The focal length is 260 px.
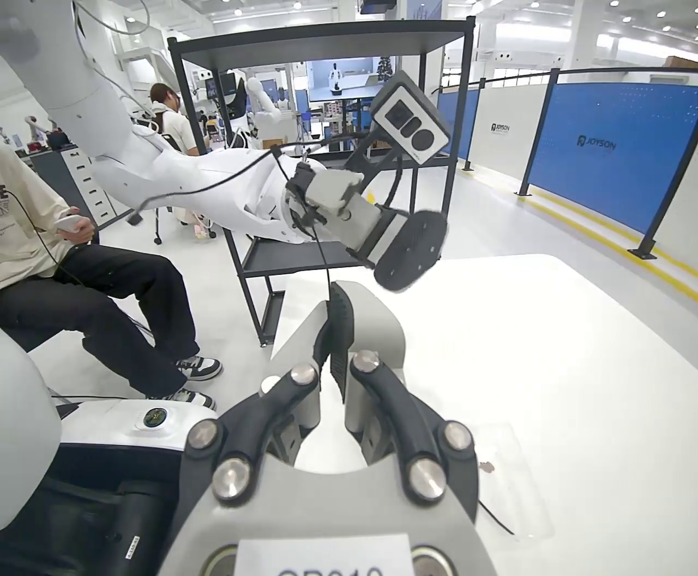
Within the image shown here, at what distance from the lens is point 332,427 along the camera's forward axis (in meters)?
0.289

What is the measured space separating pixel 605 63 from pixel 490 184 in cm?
200.7

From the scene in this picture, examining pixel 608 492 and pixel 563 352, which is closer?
pixel 608 492

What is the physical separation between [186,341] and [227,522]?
0.950m

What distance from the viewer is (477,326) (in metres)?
0.396

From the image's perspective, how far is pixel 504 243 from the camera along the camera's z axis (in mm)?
1350

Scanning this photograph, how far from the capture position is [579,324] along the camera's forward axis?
391 millimetres

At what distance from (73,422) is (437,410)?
63.5cm

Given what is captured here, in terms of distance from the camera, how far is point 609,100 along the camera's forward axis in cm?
108.0

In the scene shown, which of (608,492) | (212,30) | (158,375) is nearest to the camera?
(608,492)

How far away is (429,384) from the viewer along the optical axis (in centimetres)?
32.8

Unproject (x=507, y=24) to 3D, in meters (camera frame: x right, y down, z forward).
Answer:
(1.646, -2.533, 2.557)

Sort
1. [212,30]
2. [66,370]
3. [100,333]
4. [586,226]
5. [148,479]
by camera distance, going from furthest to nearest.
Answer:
1. [212,30]
2. [586,226]
3. [66,370]
4. [100,333]
5. [148,479]

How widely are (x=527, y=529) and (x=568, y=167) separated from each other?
5.394ft

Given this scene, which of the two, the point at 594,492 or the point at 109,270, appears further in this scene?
the point at 109,270

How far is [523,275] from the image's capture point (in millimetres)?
484

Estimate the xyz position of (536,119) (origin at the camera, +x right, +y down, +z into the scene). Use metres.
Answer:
(1.067, -0.864, 1.452)

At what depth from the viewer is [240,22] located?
3309 millimetres

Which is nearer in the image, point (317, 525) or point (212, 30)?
point (317, 525)

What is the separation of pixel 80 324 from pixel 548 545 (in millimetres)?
884

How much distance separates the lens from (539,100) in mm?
1418

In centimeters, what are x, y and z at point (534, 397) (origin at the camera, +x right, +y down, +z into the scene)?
(22.3, 14.7, 30.7)

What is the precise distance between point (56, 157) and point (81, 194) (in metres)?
0.263
